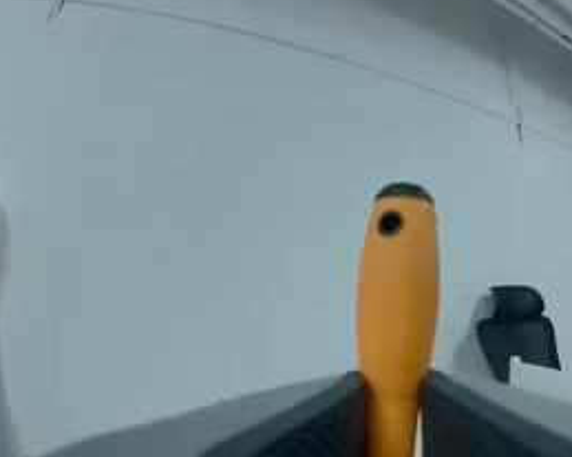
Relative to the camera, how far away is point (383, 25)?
1554 millimetres

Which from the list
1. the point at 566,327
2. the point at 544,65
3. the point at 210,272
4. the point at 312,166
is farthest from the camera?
the point at 544,65

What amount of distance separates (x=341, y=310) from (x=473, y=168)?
1.029m

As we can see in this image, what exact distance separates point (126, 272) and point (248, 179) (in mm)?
525

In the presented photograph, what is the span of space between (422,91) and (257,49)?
2.785 feet

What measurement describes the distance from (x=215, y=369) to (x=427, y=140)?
1.351 metres

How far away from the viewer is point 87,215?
1130 mm

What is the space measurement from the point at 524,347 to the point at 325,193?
1160 mm

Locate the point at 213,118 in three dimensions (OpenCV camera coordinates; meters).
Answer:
(-0.288, -0.412, 1.271)

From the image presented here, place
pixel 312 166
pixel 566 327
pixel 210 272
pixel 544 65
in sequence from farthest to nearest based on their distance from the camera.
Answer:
pixel 544 65 → pixel 566 327 → pixel 312 166 → pixel 210 272

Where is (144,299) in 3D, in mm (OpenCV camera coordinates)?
(-474, 231, 1131)

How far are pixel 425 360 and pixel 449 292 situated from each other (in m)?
1.466

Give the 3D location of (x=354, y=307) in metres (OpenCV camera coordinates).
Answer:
(0.258, 0.316, 1.277)

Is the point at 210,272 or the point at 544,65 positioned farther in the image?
the point at 544,65

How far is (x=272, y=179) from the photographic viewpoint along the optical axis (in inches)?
50.66

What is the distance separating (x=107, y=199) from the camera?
115.0cm

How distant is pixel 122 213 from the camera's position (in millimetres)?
1158

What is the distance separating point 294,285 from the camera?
124.2cm

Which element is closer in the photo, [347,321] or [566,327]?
[347,321]

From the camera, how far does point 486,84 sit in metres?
1.676

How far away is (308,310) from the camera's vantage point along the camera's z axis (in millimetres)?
1239

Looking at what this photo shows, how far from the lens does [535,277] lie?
1.512m

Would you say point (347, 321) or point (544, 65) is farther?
point (544, 65)
